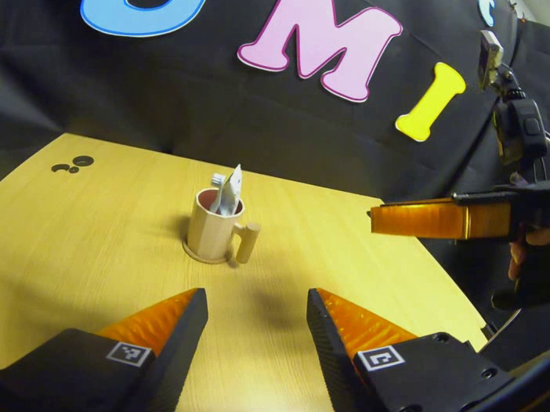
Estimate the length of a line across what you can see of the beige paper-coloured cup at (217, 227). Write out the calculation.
Real span ≈ 10.6 cm
Edges: (189, 220), (257, 237)
Span in the image = √((257 - 189)² + (237 - 220)²) = 70 px
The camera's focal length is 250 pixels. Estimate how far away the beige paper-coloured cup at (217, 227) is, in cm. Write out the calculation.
Depth = focal length · real span / span in the image = 250 · 10.6 / 70 = 37.9 cm
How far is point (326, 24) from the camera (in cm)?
45.2
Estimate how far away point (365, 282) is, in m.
0.447
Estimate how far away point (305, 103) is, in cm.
59.1
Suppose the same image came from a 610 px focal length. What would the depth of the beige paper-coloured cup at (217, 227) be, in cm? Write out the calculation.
Depth = focal length · real span / span in the image = 610 · 10.6 / 70 = 92.4 cm
